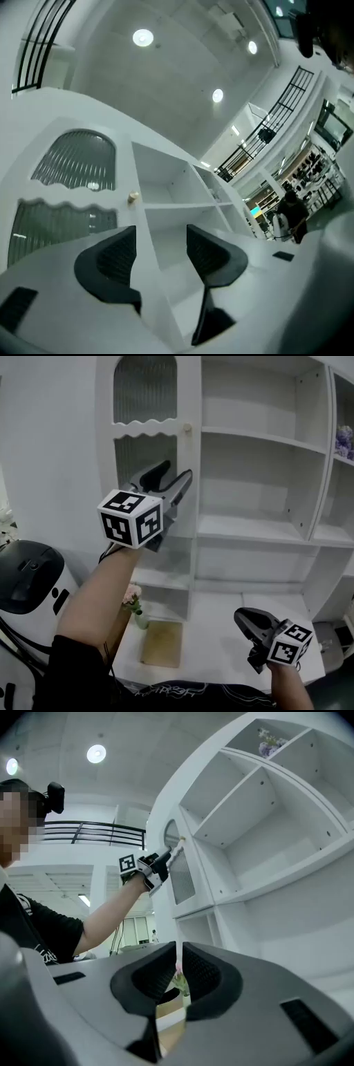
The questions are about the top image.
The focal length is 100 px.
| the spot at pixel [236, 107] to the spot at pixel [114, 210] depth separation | 4.17 m |
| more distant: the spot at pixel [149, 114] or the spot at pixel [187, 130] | The spot at pixel [187, 130] |
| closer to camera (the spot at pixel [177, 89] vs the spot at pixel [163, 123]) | The spot at pixel [177, 89] |
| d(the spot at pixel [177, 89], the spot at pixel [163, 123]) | 1.57 m |
